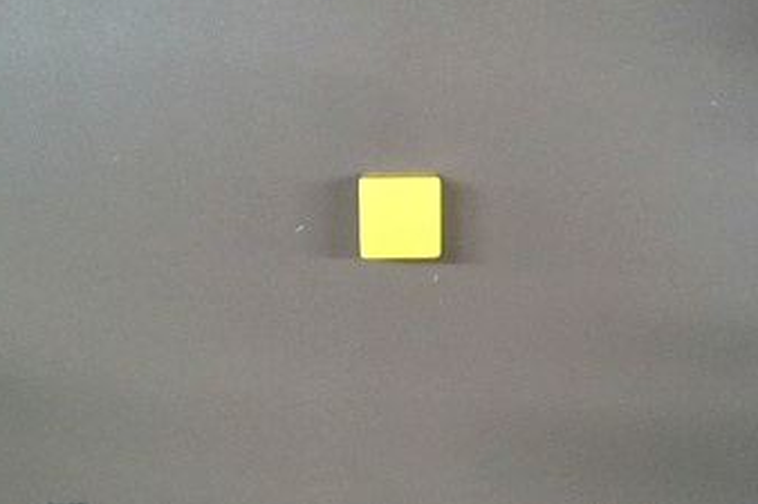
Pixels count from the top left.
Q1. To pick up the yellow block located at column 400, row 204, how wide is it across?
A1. Best guess: 0.049 m.

